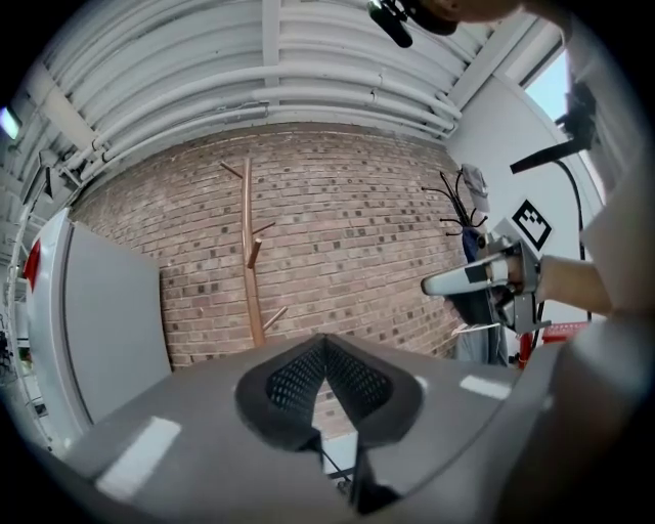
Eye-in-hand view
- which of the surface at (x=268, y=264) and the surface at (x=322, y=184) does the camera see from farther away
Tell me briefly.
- The surface at (x=322, y=184), by depth.
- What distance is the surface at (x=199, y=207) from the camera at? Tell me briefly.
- Somewhere near 72.5cm.
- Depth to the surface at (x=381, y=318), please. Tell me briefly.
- Roughly 77.1cm.
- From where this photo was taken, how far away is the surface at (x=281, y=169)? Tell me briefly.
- 86.8cm from the camera.
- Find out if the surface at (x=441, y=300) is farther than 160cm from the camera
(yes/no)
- no
